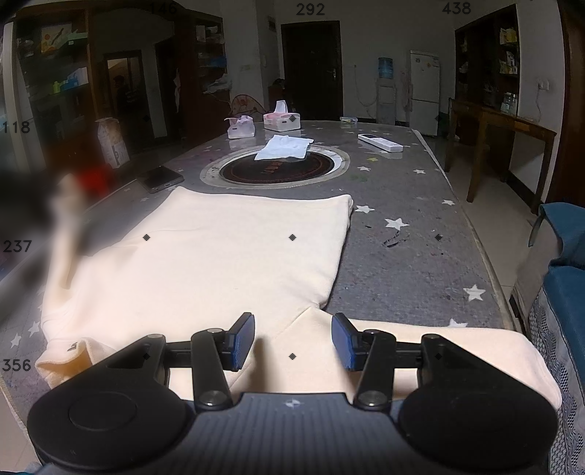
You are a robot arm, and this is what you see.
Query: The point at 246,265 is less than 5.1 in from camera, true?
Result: no
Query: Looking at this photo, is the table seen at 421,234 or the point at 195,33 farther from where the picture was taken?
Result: point at 195,33
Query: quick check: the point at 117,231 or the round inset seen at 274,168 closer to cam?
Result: point at 117,231
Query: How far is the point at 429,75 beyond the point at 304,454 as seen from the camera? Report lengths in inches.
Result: 123.0
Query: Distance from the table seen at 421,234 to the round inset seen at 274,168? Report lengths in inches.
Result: 13.1
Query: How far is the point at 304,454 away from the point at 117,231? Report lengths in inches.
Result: 16.6
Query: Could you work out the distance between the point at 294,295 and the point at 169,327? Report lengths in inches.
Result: 4.2
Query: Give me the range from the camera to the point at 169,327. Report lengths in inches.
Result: 7.8
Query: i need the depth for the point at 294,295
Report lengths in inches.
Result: 8.7
